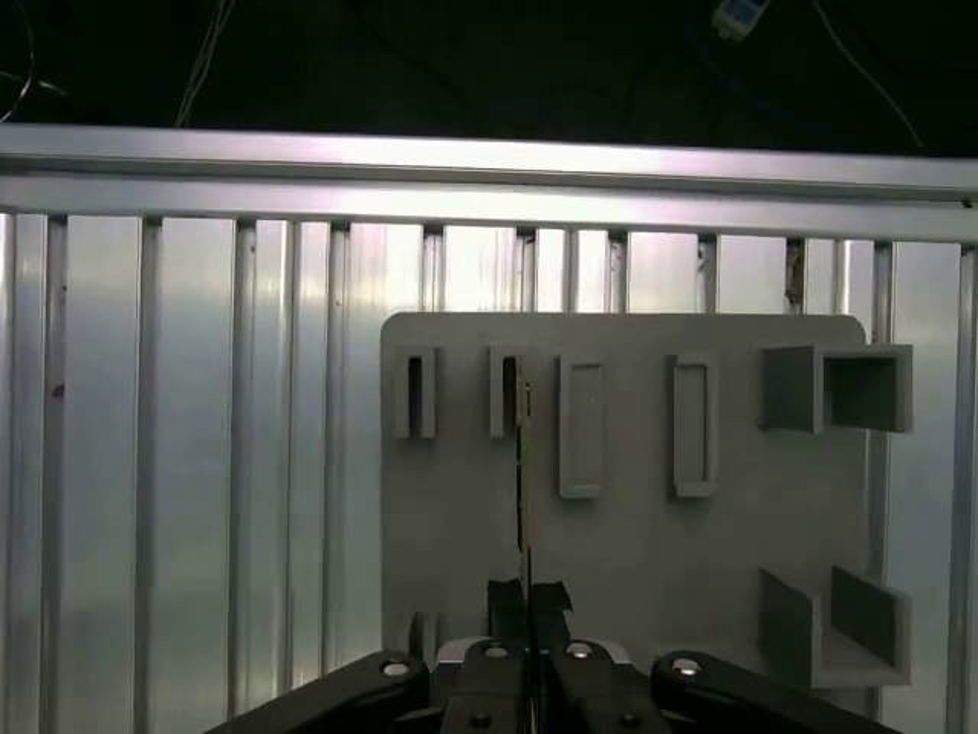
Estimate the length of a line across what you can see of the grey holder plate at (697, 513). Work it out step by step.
Physical size ≈ 20.6 cm
Edge pixels: (382, 497), (862, 502)
Size in the image = √((862 - 382)² + (502 - 497)²) = 480 px
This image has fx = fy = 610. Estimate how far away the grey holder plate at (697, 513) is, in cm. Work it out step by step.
Depth = focal length · physical size / size in the image = 610 · 20.6 / 480 = 26.2 cm
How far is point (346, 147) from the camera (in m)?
0.258
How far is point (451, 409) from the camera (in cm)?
25.2
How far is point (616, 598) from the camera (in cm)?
25.4
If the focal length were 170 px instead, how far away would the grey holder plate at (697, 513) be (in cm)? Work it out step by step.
Depth = focal length · physical size / size in the image = 170 · 20.6 / 480 = 7.3 cm
